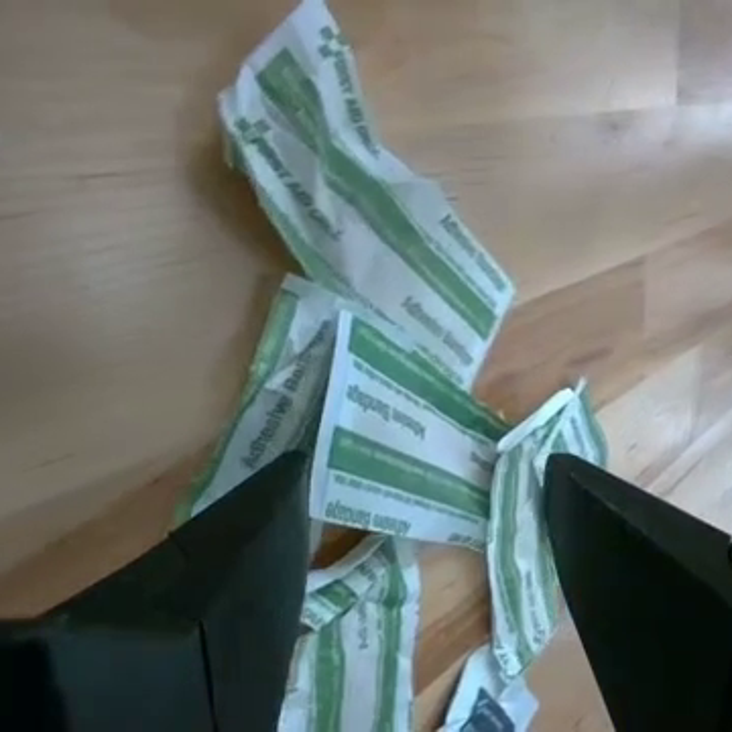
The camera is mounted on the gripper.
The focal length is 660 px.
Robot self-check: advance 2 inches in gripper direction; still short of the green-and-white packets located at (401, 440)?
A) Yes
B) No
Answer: B
